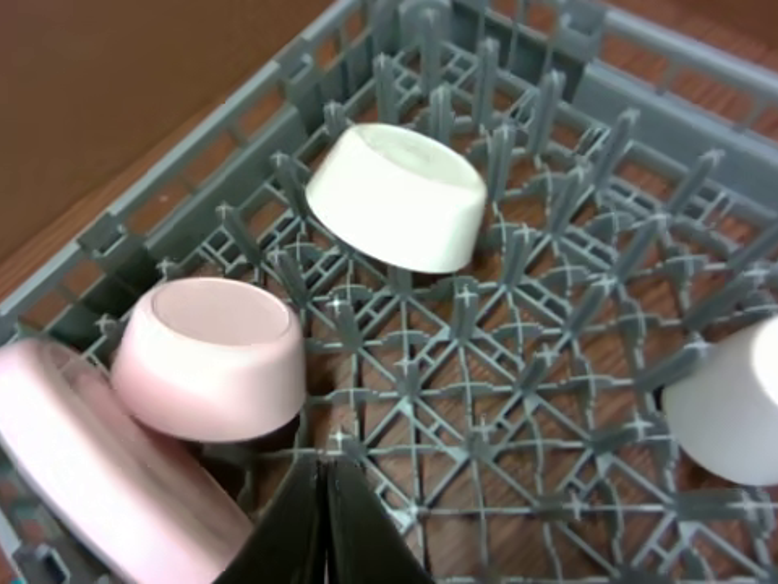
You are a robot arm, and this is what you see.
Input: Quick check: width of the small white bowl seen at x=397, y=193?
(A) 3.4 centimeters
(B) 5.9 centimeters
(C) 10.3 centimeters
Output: C
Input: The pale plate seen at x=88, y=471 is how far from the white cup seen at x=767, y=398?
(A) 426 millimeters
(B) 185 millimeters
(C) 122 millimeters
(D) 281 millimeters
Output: D
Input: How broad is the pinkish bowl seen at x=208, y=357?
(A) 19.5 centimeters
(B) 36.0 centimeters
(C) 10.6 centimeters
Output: C
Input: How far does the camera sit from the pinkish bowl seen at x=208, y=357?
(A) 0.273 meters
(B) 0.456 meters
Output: A
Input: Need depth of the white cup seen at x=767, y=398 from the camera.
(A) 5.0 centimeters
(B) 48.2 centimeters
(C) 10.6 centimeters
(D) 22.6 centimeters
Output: D
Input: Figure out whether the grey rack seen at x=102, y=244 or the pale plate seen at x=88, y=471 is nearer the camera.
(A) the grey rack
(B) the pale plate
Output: B
